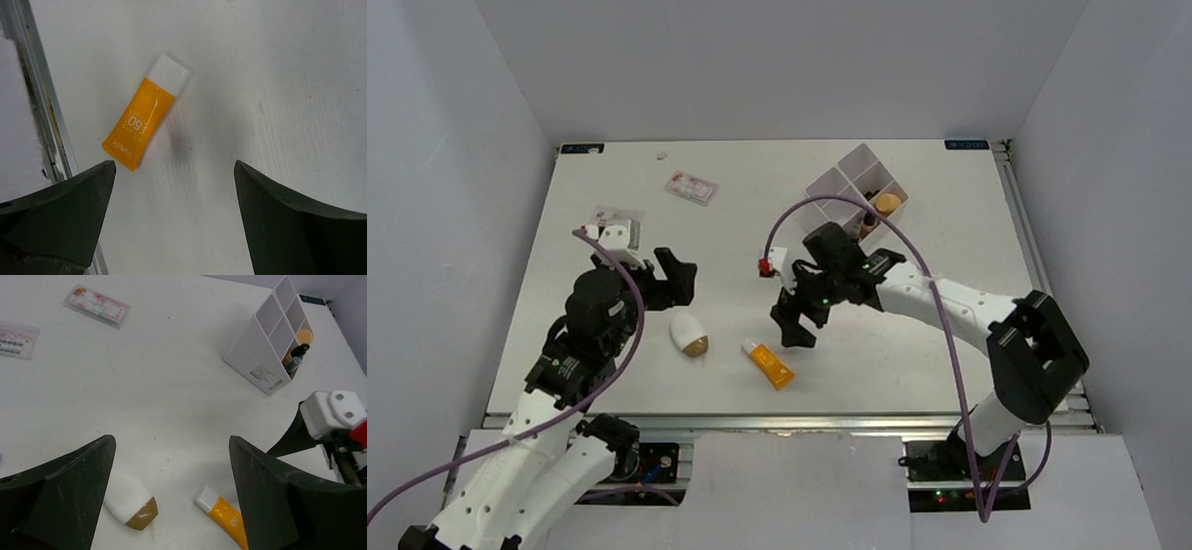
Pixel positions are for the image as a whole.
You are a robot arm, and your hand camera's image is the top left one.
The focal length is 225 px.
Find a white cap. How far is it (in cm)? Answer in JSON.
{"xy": [169, 74], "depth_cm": 20.4}
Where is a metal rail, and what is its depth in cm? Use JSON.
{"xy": [40, 115], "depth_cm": 26.0}
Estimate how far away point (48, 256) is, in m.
0.077
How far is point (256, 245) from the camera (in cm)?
10.7
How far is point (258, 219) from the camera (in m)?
0.103
